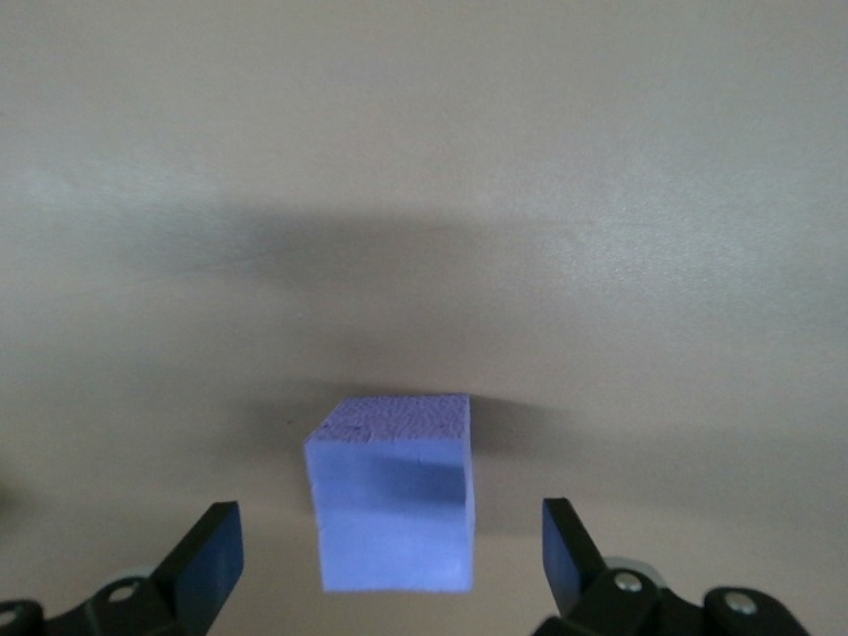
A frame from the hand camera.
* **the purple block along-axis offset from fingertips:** 2.7 centimetres.
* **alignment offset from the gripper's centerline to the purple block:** 0.4 centimetres to the left and 0.6 centimetres up.
